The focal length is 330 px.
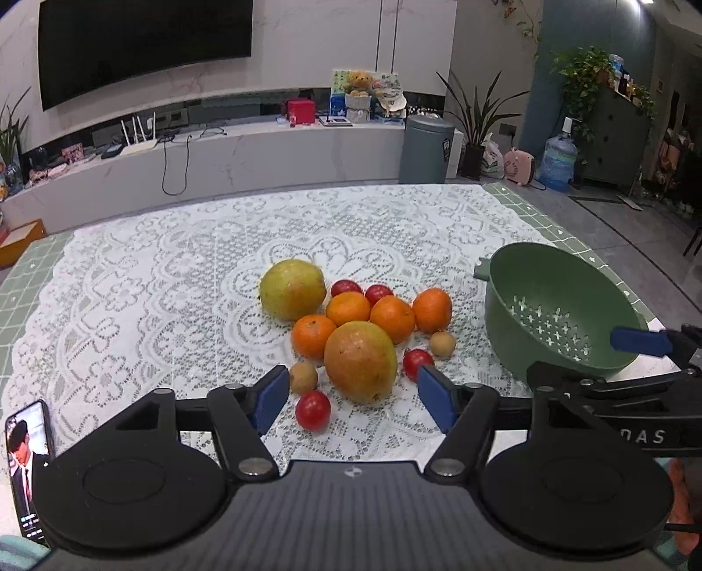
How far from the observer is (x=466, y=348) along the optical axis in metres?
0.334

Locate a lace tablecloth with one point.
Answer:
(176, 286)

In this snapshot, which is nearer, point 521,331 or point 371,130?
point 521,331

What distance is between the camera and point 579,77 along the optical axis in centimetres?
165.0

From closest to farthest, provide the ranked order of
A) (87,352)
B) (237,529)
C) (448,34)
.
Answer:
(237,529)
(87,352)
(448,34)

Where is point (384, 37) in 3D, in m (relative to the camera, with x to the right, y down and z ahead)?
(0.177, -1.436, 1.430)

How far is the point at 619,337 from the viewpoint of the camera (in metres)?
0.174

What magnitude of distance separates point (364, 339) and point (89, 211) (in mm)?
1770

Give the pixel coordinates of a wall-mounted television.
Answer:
(145, 48)

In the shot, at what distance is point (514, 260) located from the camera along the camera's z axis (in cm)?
35.3

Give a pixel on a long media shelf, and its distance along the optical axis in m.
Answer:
[263, 145], 1.433 m

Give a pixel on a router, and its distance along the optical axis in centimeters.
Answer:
[141, 136], 131.4 centimeters

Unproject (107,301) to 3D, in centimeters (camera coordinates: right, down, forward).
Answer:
(-32.6, 1.2, 34.7)

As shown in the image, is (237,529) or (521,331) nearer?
(237,529)

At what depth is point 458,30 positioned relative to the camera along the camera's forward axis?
4.808 ft

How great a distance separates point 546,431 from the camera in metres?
0.066

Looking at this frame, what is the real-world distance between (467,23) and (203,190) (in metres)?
1.880

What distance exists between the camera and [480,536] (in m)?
0.040

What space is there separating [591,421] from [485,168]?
7.295ft

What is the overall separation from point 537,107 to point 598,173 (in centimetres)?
85.8

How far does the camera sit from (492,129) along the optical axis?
6.638 ft
